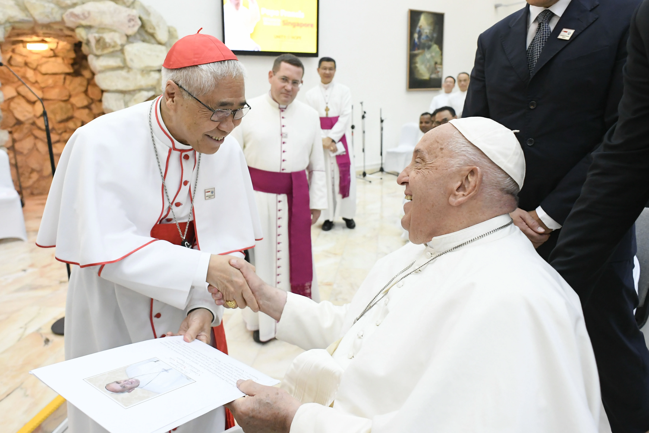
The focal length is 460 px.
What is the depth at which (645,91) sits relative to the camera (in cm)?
139

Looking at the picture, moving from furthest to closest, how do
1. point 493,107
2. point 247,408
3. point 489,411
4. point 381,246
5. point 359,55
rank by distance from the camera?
point 359,55, point 381,246, point 493,107, point 247,408, point 489,411

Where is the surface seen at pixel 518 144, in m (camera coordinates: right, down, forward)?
(0.60, -0.22, 1.44)

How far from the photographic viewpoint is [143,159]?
169 cm

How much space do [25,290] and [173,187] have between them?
3.75m

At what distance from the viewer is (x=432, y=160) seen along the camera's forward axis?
1.48 meters

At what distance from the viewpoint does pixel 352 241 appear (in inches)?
242

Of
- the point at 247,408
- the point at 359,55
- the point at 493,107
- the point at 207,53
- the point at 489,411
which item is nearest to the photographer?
the point at 489,411

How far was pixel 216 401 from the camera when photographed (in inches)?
48.6

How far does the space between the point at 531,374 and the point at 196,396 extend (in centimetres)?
85

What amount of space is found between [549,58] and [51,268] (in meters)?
5.25

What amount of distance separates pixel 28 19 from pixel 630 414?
772 cm

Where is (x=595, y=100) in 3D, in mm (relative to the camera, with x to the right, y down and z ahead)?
(1070, -458, 1837)

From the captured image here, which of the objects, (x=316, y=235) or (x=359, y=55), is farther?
(x=359, y=55)

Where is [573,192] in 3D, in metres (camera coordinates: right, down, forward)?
(0.98, -0.09, 1.83)

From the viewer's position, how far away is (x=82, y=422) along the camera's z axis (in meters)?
1.79

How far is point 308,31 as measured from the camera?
363 inches

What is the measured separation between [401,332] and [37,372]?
994 millimetres

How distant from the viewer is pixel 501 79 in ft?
6.70

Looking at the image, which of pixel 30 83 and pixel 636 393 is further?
pixel 30 83

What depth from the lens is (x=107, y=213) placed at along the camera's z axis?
61.5 inches

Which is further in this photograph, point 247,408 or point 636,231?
point 636,231

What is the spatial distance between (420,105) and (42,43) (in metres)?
8.26
